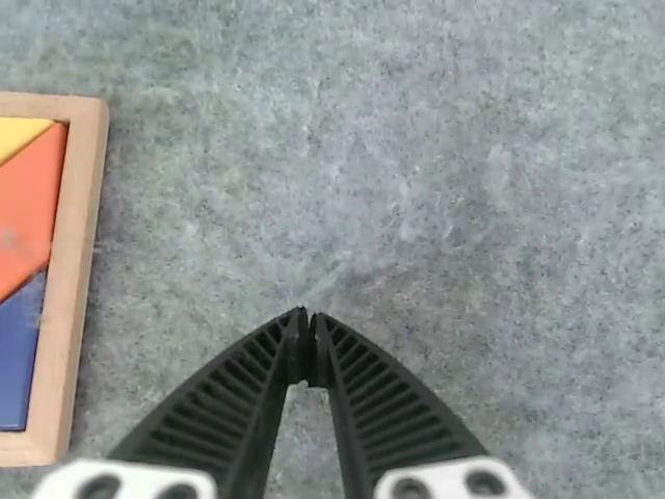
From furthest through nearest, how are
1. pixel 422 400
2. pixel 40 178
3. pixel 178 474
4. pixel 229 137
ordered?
pixel 229 137, pixel 40 178, pixel 422 400, pixel 178 474

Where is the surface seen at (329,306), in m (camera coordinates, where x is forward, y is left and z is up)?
(0.174, -0.001, -0.023)

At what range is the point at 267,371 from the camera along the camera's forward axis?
0.349 feet

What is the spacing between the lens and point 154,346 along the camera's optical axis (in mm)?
164

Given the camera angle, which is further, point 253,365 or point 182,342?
point 182,342

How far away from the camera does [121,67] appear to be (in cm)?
18.5

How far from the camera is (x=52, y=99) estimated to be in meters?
0.169

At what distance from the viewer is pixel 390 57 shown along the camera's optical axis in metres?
0.202

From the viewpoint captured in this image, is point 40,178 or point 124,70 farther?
point 124,70

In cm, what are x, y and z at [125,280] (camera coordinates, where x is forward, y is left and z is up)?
(16.8, 7.2, -1.3)

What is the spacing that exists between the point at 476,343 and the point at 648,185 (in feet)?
0.339

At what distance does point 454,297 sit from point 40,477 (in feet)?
0.504

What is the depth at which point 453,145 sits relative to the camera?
0.195 meters

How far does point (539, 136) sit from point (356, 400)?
153mm

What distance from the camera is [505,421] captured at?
173mm

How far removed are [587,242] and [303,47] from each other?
0.141 metres

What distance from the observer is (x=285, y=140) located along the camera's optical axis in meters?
0.187

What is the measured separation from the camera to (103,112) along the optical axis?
0.174 m

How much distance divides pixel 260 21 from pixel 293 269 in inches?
4.18

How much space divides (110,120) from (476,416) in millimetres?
175

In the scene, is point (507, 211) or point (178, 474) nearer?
point (178, 474)

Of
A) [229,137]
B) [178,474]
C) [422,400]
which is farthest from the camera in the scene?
[229,137]

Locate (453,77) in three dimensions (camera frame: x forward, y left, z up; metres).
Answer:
(0.203, -0.054, 0.071)
